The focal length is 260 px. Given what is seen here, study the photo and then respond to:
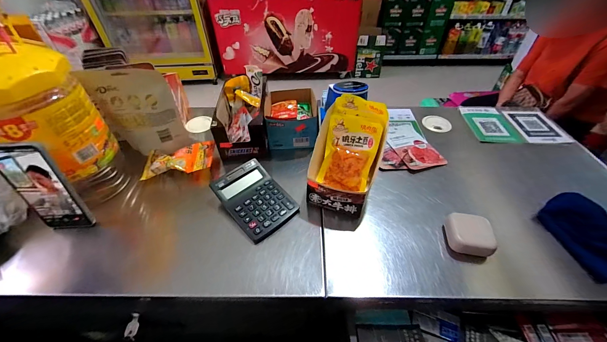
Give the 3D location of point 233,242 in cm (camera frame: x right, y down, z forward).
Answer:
(-15.0, 15.4, 55.2)

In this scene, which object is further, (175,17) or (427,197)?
(175,17)

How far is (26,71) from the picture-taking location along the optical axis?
329mm

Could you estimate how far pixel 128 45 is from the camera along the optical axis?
217.9cm

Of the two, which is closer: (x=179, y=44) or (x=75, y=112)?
(x=75, y=112)

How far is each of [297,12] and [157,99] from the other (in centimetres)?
202.5

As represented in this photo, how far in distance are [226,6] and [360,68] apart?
4.476 ft

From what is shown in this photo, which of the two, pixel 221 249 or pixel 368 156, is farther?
pixel 221 249

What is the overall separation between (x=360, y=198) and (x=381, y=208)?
70 millimetres

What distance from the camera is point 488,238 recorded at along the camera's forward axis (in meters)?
0.386

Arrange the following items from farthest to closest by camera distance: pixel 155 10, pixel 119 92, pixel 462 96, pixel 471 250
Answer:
pixel 155 10 > pixel 462 96 > pixel 119 92 > pixel 471 250

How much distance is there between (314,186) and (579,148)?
597 millimetres

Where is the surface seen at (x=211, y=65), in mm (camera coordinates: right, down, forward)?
(-824, -936, 2285)

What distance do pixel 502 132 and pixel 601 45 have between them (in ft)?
3.201

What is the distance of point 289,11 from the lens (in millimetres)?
2105

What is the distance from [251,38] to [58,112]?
83.77 inches

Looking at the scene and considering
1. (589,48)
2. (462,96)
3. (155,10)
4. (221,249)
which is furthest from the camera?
(155,10)

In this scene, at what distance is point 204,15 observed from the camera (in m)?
2.069

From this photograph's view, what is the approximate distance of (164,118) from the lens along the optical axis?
51.8cm

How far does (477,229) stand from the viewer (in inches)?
15.88

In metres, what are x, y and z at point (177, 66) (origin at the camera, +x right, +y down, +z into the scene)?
(-1.070, -0.891, 2.183)

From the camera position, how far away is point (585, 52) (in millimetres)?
1119

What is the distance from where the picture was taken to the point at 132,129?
0.517 metres
